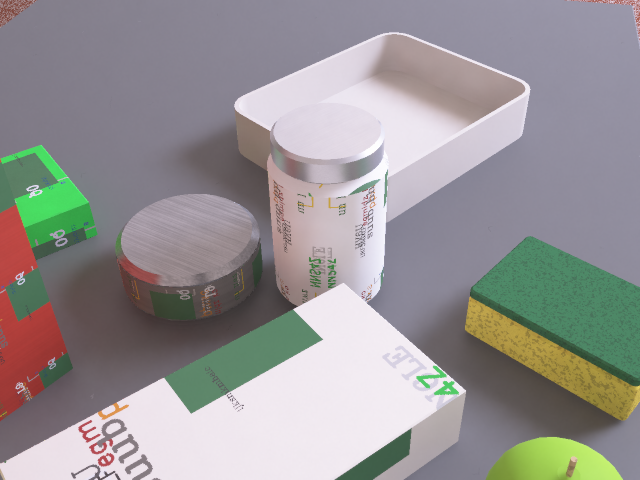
Question: I'd like the distance from the camera to the can near [190, 257]. [centimetres] Roughly is fine. Leave out the unit.
Answer: 43

Question: I'd like the distance from the camera to the jar near [328, 201]. [centimetres] Roughly is fine. Leave out the unit.
Answer: 38

Question: I'd like the distance from the camera to the tray near [407, 106]. [centimetres] Roughly is fine. Leave out the unit.
Answer: 62

Question: I'd like the distance from the camera to the sponge near [563, 323]. [centimetres] Roughly is fine. Leave out the unit.
Answer: 38

Question: I'd like the distance from the camera to the surface at [562, 68]. [centimetres] Roughly is fine. Leave out the unit.
Answer: 67

Question: I'd like the distance from the camera to the surface at [2, 290]. [centimetres] Roughly is fine. Leave out the unit.
Answer: 35

Question: Seen from the camera, which is farther off, the surface at [457, 140] or the surface at [49, 33]?
Answer: surface at [49, 33]

